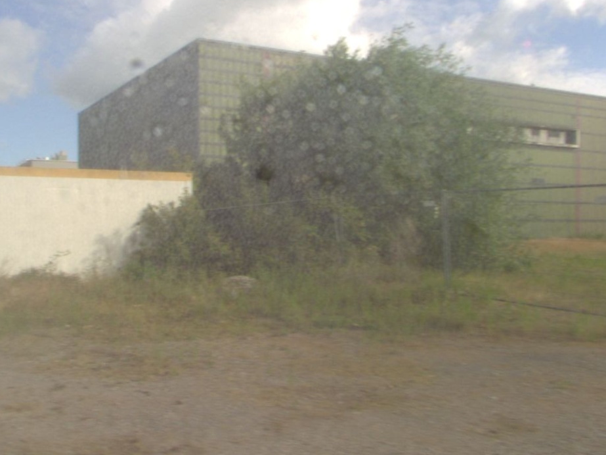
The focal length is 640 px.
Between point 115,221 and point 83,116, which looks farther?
point 83,116

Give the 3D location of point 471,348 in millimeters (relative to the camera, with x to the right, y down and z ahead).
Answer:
(2056, 1440, 8395)

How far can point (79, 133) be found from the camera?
5006cm

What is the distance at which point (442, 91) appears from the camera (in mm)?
18309

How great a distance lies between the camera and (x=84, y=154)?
4905 centimetres

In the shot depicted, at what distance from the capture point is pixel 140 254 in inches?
586

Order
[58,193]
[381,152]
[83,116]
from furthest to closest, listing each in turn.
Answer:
[83,116] > [381,152] > [58,193]

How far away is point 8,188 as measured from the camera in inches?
528

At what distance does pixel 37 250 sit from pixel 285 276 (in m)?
5.56

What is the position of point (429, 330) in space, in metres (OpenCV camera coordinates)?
(1.75, 1.40, 9.54)

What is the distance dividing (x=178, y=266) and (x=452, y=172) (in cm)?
788

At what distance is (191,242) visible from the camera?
15.3 metres

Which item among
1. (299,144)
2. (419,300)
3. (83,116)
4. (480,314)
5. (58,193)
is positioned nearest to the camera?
(480,314)

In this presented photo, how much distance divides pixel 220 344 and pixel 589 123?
152 ft

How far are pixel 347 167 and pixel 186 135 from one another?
1741 centimetres

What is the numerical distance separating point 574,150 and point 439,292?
40.8m

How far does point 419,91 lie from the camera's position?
1776cm

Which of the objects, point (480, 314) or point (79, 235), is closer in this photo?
point (480, 314)

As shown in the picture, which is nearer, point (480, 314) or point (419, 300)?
point (480, 314)

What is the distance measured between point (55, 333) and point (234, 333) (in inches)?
98.7

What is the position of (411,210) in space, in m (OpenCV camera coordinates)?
(2.93, -0.46, 18.40)

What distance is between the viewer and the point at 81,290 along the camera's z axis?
478 inches

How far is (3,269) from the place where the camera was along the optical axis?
13.3 meters
